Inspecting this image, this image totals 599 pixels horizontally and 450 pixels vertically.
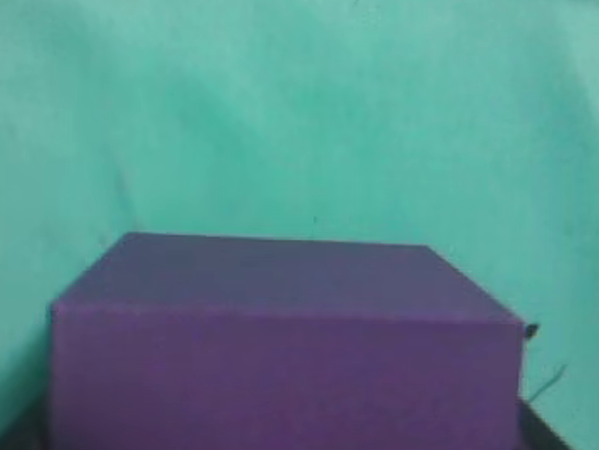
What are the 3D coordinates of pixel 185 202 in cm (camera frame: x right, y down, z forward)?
(-2.3, -0.5, 16.5)

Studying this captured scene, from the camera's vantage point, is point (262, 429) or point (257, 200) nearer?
point (262, 429)

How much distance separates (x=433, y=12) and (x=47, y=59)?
0.249 feet

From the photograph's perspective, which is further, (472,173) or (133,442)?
(472,173)

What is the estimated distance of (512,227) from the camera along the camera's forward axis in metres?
0.170

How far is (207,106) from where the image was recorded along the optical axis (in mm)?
162

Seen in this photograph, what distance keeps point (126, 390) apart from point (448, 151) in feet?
0.302

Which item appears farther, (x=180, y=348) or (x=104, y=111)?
(x=104, y=111)

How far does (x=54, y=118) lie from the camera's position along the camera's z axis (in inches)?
6.36

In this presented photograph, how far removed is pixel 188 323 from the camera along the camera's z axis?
0.321ft

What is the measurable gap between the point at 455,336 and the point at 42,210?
9.6cm

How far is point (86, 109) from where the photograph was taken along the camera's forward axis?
0.161 meters

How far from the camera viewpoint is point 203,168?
16.4 centimetres

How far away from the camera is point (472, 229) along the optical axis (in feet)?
0.555

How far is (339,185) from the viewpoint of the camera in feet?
0.545

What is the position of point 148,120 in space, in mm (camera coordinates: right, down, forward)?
(-30, -21, 162)

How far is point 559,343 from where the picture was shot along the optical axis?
0.174m

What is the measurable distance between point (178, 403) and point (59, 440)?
1.4 cm

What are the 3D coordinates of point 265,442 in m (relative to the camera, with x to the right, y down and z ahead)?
(-0.004, 0.026, 0.100)
